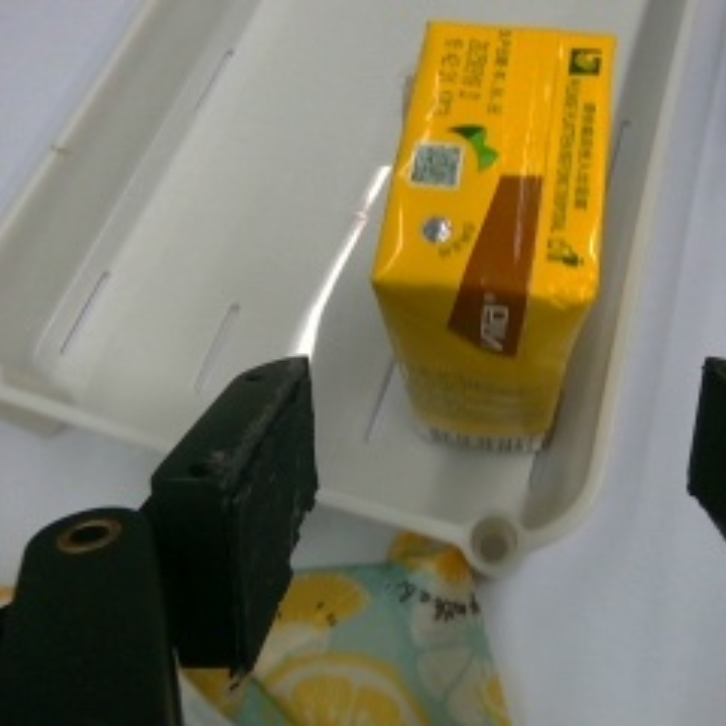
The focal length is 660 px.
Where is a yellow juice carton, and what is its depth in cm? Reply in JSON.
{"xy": [485, 267], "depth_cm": 11.9}
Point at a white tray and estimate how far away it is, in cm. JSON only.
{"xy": [167, 270], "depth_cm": 24.8}
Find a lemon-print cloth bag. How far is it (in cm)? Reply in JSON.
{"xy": [373, 657], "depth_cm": 16.5}
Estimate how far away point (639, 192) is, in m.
0.208
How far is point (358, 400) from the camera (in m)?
0.223
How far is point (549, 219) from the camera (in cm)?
12.2
